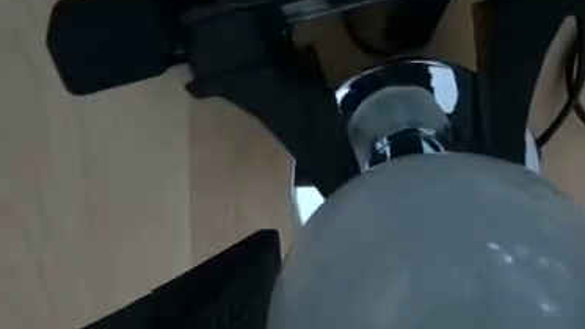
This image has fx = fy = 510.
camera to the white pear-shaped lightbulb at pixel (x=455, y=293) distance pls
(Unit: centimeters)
Approx. 6.6 centimeters.

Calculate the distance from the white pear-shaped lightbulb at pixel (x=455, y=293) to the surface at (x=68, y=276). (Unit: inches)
Approx. 8.2 inches.

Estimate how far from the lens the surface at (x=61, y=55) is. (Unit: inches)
Approx. 5.4 inches.

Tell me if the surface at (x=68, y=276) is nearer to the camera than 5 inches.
No.

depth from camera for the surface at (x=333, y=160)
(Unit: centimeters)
Approx. 15.2 centimeters.

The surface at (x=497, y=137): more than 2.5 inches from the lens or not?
Yes.

